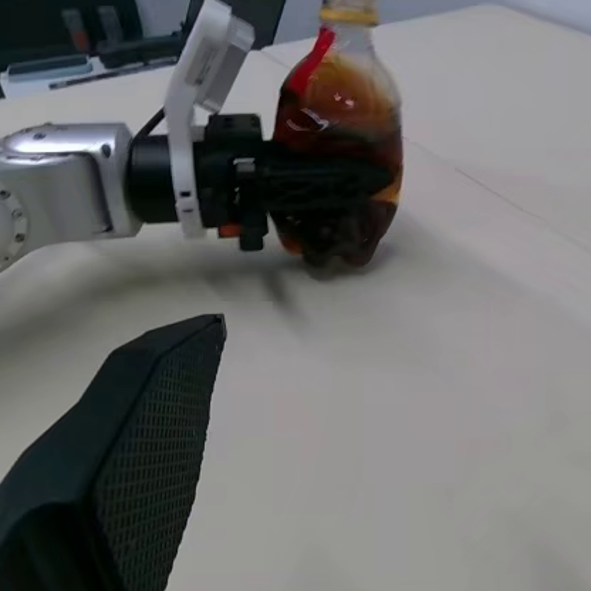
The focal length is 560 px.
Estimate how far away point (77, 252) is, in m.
0.365
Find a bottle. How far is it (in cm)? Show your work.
Pixel: (340, 104)
Endpoints: (276, 125), (400, 127)
Apparent span = sqrt((400 - 276)^2 + (127 - 125)^2) = 124 px
Actual span: about 6.6 cm
Distance = focal length * actual span / apparent span = 560 * 6.6 / 124 = 29.8 cm
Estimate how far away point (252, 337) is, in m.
0.305
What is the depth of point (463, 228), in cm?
38.0
